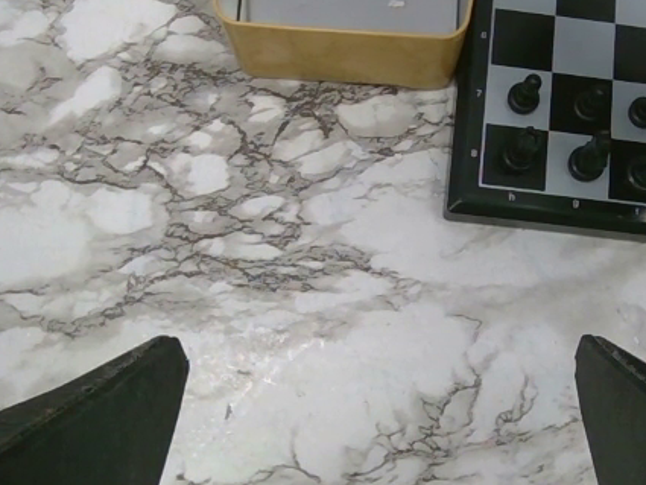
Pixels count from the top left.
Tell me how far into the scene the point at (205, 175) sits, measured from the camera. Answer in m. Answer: Depth: 0.340 m.
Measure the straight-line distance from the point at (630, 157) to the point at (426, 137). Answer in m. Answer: ~0.103 m
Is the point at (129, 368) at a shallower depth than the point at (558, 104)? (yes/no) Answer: yes
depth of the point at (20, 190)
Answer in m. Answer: It's 0.344 m away.
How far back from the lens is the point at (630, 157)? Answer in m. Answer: It's roughly 0.312 m from the lens.
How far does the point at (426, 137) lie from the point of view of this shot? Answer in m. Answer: About 0.338 m from the camera.
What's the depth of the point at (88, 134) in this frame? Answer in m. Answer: That's 0.348 m.
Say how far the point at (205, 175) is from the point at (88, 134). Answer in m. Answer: About 0.062 m apart.
